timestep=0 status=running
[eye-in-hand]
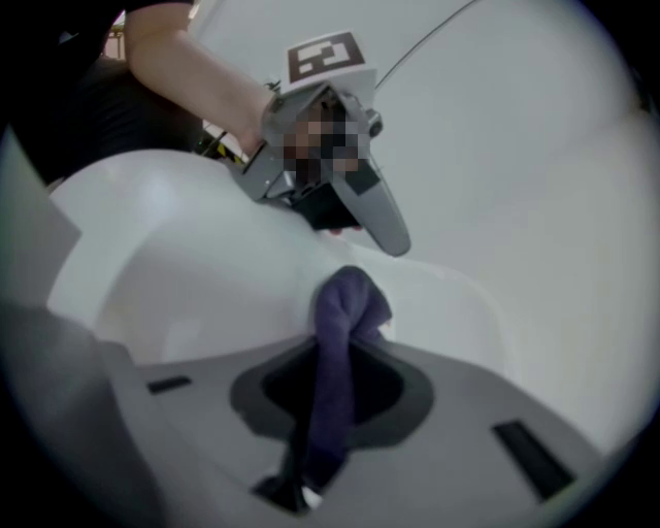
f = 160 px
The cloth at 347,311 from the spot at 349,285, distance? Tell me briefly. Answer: roughly 2.0 centimetres
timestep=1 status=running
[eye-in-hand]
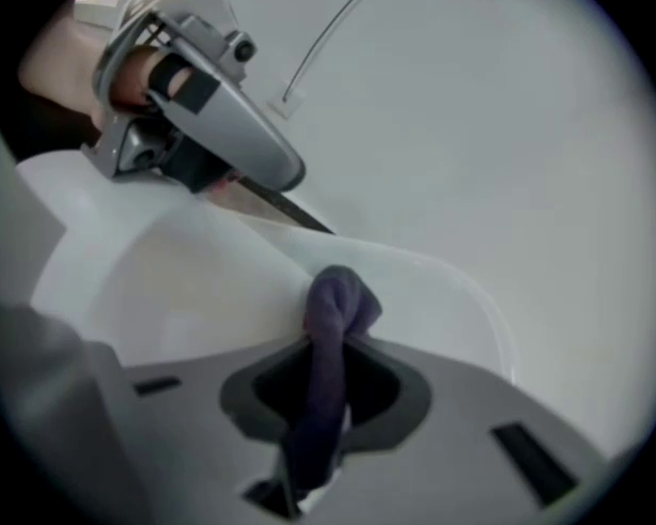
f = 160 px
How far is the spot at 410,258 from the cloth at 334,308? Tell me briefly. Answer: 11.2 centimetres
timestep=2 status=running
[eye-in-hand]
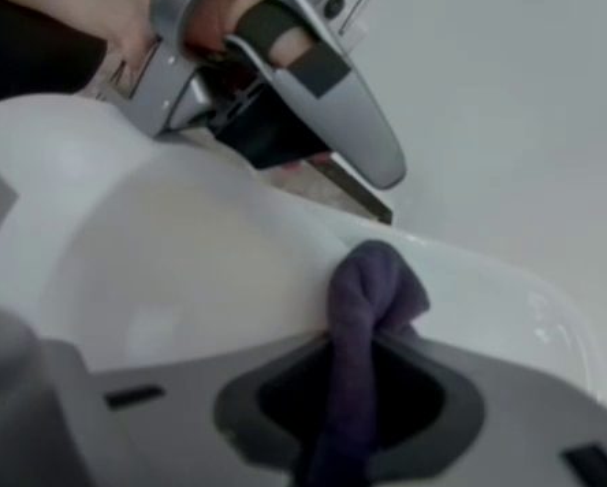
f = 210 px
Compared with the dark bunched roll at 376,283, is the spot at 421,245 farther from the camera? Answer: yes
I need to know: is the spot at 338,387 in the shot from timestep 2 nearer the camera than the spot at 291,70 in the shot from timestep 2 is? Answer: no
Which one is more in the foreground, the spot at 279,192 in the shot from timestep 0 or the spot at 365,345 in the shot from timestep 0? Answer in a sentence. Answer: That would be the spot at 365,345 in the shot from timestep 0.
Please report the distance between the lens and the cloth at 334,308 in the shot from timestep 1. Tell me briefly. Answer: Roughly 10.8 centimetres.
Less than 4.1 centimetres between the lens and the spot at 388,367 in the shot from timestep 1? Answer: no
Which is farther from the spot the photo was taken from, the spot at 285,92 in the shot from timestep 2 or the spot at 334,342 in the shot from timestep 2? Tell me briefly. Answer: Farther: the spot at 334,342 in the shot from timestep 2
